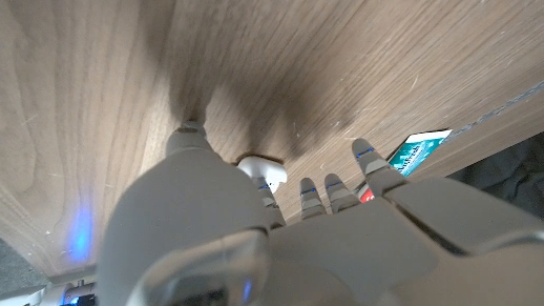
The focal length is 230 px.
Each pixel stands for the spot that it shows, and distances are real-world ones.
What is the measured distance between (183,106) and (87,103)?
0.04 metres

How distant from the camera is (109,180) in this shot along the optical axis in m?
0.17

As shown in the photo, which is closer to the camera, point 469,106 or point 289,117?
point 289,117

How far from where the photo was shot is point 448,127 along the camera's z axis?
0.28 metres

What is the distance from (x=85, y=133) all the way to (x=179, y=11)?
8.8 centimetres

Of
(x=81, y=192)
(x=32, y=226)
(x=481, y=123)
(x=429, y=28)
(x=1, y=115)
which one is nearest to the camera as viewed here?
(x=1, y=115)

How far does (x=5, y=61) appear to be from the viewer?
0.290 feet

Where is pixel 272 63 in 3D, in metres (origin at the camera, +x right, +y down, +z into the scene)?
(0.000, -0.044, 0.128)

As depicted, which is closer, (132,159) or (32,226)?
(132,159)

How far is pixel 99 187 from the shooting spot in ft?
0.58

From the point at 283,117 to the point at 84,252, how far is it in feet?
1.00

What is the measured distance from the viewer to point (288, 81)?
0.14 m

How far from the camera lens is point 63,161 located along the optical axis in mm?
142

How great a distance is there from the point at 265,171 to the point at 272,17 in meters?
0.13

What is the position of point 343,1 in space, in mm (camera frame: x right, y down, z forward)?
(33, -64, 110)

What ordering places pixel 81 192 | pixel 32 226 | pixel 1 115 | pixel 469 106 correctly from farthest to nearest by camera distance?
pixel 469 106, pixel 32 226, pixel 81 192, pixel 1 115

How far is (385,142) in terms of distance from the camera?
0.27 metres

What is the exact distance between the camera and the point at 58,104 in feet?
0.36

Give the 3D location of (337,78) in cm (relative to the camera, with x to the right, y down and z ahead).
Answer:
(4.2, -4.4, 15.3)

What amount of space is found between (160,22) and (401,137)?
0.26 meters

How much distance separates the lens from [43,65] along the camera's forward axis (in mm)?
94

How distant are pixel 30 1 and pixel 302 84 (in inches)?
4.84

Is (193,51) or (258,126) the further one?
(258,126)
